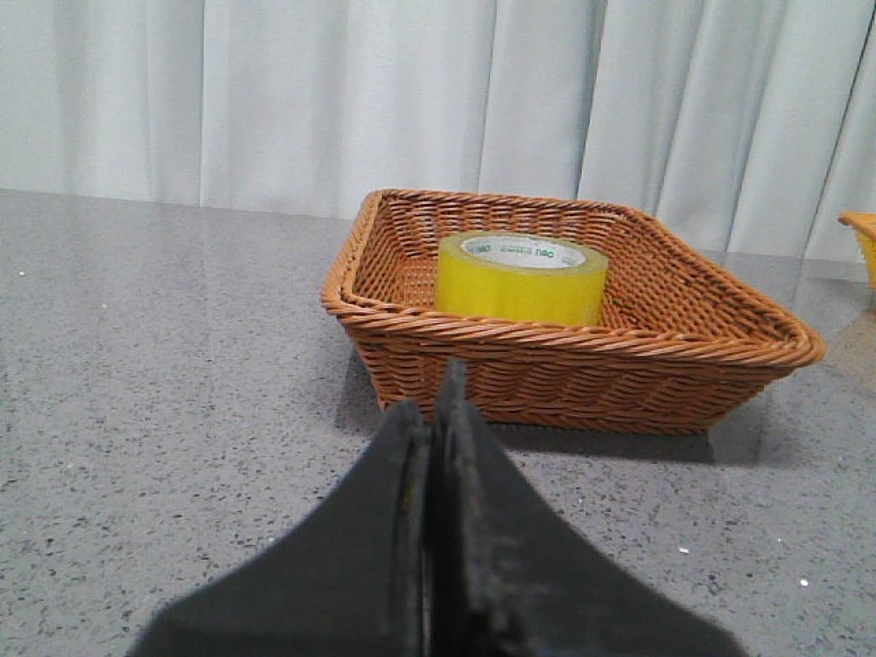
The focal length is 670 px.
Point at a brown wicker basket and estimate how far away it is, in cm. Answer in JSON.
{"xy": [575, 349], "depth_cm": 29.5}
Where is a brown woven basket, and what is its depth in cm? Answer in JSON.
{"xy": [726, 359], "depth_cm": 29.9}
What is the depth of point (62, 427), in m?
0.313
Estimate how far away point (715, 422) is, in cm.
34.7
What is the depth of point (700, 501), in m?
0.300
